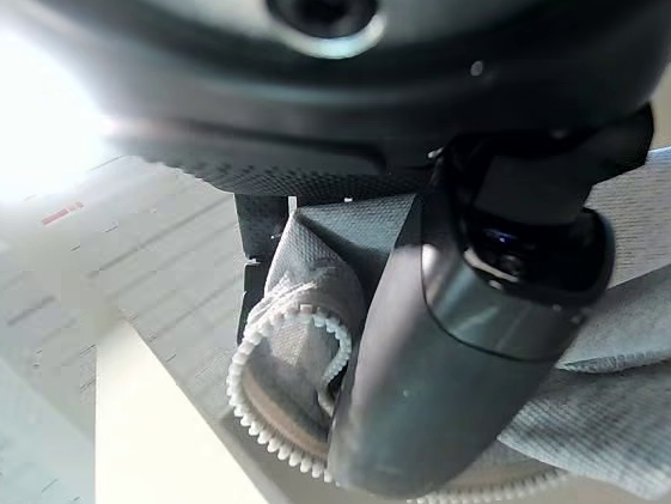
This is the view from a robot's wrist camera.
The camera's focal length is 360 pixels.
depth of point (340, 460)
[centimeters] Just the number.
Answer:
9.1
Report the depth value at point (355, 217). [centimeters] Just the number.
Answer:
9.8
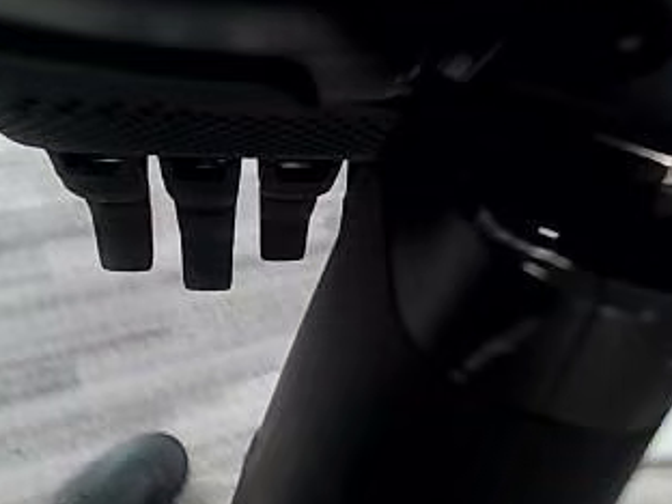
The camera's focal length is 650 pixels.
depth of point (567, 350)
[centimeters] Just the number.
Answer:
6.4
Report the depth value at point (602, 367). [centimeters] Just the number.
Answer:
6.5
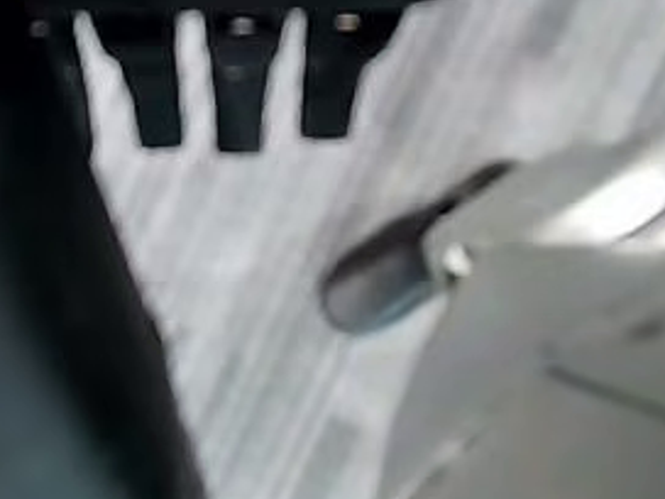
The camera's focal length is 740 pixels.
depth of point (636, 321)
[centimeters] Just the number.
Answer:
15.8
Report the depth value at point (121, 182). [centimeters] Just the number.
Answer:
59.5
